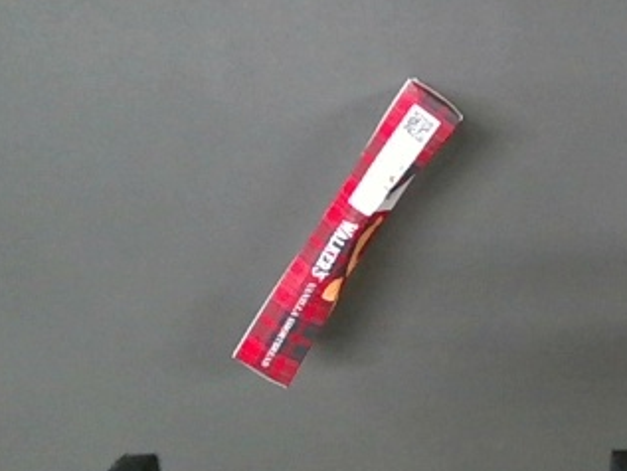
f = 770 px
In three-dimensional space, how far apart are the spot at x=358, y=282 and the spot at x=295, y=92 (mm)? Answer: 148
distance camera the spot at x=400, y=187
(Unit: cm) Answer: 48.9
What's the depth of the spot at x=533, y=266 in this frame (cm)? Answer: 55.7
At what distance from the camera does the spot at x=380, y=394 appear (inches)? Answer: 23.5
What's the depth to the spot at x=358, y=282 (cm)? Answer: 58.3
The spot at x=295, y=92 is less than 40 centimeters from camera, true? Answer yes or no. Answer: No.
